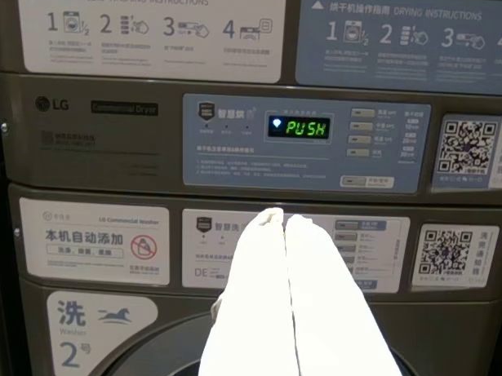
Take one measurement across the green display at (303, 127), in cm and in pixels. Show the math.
True span ≈ 7.0 cm
Edge pixels: (267, 126), (329, 128)
Span in pixels = sqrt((329 - 267)^2 + (128 - 126)^2) = 62 px
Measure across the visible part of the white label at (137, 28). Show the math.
True span ≈ 28.0 cm
Edge pixels: (20, 23), (282, 35)
Span in pixels = sqrt((282 - 20)^2 + (35 - 23)^2) = 262 px
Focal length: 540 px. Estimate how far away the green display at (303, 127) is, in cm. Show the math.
Distance = focal length * true span / span in pixels = 540 * 7.0 / 62 = 61.0 cm
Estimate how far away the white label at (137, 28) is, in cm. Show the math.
Distance = focal length * true span / span in pixels = 540 * 28.0 / 262 = 57.7 cm
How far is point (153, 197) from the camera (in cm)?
64.8
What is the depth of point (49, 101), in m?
0.61
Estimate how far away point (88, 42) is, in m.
0.58
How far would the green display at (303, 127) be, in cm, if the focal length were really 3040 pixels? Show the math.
Distance = focal length * true span / span in pixels = 3040 * 7.0 / 62 = 343.2 cm
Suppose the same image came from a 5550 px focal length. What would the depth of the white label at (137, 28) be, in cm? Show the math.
Distance = focal length * true span / span in pixels = 5550 * 28.0 / 262 = 593.1 cm
